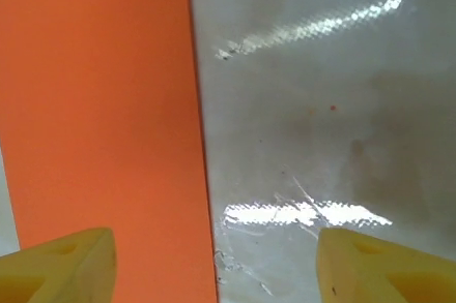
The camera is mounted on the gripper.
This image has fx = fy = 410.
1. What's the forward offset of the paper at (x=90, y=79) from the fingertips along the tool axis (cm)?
6.5 cm
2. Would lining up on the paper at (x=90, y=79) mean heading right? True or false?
false
